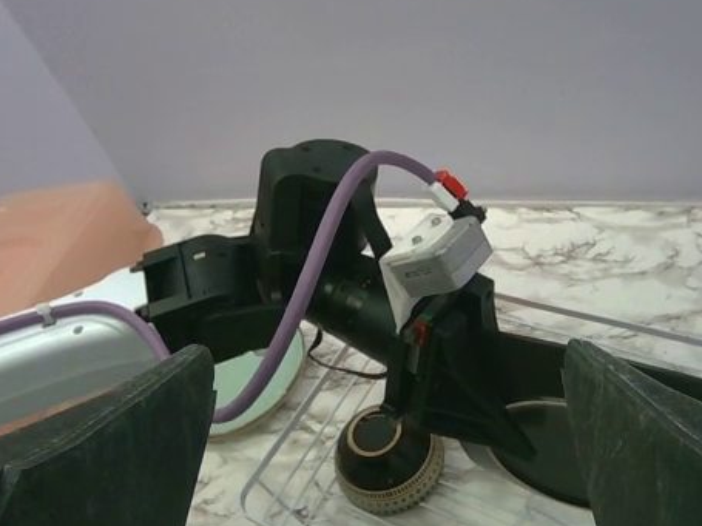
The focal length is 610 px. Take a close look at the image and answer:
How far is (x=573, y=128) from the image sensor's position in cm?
78.7

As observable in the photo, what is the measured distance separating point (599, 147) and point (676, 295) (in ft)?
0.752

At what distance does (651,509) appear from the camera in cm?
8.8

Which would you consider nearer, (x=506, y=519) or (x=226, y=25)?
(x=506, y=519)

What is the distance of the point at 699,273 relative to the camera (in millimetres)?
697

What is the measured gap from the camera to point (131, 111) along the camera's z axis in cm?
105.9

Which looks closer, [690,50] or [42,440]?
[42,440]

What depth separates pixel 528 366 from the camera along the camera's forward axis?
0.362 metres

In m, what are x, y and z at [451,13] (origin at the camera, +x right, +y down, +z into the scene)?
(0.124, -0.307, 0.739)

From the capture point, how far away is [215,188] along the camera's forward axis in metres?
1.131

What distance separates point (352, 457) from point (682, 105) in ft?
1.882

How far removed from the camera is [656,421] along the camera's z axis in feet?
0.286

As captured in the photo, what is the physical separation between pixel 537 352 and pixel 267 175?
194 millimetres

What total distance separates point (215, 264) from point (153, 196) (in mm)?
873

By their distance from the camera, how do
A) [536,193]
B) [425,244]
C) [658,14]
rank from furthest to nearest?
[536,193], [658,14], [425,244]

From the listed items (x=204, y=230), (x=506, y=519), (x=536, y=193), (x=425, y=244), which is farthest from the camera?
(x=204, y=230)

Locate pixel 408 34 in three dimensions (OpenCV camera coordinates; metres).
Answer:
(0.075, -0.294, 0.780)

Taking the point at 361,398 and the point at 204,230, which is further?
the point at 204,230

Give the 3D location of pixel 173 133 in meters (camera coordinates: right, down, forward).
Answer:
(-0.298, -0.219, 1.064)

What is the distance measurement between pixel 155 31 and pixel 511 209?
584 mm

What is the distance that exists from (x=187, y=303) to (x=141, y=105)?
30.07 inches

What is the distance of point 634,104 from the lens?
73.2cm

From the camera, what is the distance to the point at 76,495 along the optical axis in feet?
0.295
